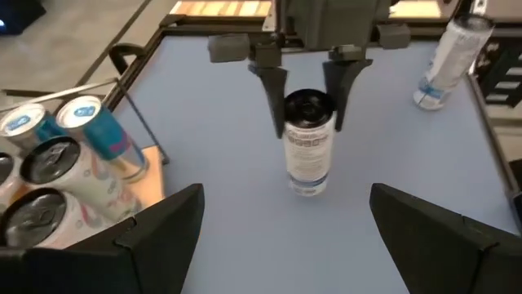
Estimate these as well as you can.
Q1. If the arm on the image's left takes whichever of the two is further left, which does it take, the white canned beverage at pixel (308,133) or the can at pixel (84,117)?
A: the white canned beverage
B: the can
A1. B

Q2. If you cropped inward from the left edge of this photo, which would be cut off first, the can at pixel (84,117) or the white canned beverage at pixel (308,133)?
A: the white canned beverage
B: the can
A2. B

